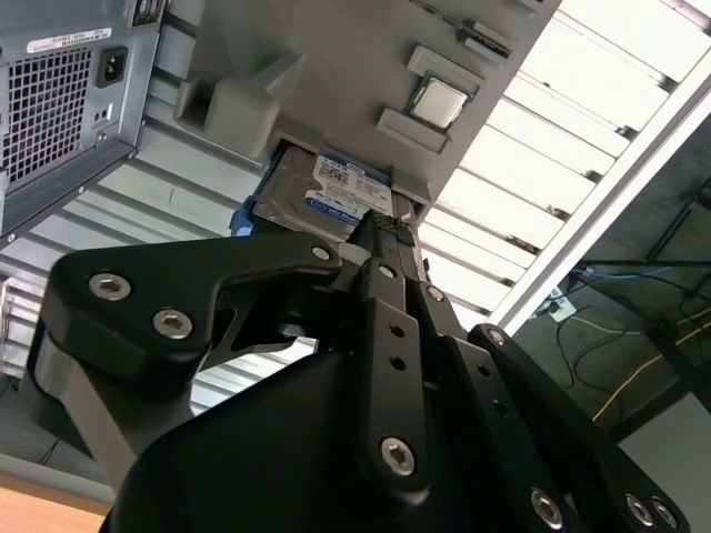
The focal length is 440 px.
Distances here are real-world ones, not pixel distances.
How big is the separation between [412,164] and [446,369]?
0.914ft

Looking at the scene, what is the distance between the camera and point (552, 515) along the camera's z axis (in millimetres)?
64

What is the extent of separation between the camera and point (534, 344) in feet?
5.06

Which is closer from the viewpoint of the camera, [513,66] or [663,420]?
[513,66]

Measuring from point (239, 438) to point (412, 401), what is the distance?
0.097 ft

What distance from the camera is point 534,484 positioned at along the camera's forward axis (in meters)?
0.07

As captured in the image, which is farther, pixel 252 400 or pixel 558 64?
pixel 558 64

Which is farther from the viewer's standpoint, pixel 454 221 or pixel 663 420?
pixel 663 420

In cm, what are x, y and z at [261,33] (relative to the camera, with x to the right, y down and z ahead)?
(-6.5, -16.4, 31.1)

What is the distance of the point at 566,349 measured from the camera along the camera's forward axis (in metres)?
1.54

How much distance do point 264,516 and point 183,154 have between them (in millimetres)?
362

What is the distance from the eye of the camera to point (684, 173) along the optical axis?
1.19 m

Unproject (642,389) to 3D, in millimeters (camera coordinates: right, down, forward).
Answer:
(1073, 463, 1618)

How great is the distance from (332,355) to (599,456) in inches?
2.22

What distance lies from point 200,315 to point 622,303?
1598mm

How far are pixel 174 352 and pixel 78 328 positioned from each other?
0.050ft

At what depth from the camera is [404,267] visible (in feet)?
0.46

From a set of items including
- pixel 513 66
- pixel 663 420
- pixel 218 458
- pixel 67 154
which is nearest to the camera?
pixel 218 458

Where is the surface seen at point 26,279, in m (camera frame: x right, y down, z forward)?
(-0.335, 0.015, 0.446)

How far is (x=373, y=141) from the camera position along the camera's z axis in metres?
0.35

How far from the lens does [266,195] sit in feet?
0.78

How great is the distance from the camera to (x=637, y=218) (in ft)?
4.17

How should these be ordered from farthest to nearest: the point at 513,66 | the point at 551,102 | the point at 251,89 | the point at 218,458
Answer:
the point at 551,102, the point at 513,66, the point at 251,89, the point at 218,458
